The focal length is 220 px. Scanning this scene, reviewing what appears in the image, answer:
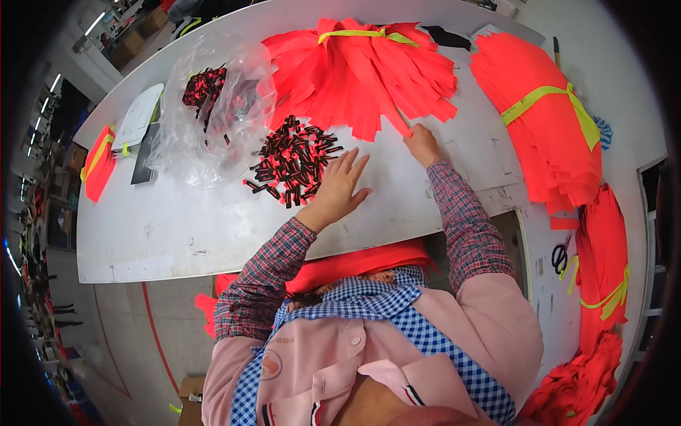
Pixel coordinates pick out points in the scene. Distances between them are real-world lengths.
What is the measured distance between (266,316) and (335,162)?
0.313 meters

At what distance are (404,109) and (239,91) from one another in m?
0.511

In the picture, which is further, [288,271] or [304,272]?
[304,272]

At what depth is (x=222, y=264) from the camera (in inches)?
19.81

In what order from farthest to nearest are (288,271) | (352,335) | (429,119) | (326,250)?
(429,119) > (326,250) > (288,271) > (352,335)

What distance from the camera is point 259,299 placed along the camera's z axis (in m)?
0.325

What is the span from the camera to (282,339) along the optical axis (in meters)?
0.216

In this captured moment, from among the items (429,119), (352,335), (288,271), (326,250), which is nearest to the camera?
(352,335)

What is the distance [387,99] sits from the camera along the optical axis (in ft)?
1.806

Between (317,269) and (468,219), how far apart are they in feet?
1.162

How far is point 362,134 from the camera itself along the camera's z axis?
55.2cm

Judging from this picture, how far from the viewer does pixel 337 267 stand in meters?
0.519

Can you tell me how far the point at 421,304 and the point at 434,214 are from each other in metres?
0.332

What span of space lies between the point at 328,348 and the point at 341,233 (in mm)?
326

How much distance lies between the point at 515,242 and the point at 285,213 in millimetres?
724

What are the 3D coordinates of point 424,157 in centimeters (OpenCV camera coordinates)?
(18.3, -12.8, 44.4)

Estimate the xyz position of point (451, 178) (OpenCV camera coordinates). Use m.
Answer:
(0.220, -0.075, 0.393)

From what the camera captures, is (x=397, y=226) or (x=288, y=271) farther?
(x=397, y=226)

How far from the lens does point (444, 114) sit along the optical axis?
1.842 ft

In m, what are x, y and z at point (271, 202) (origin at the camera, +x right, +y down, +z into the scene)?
(-0.175, -0.033, 0.527)

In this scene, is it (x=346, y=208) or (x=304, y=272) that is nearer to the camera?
(x=346, y=208)

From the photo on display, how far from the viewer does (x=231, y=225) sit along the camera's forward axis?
52.5 centimetres

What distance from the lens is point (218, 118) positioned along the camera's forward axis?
0.523 m
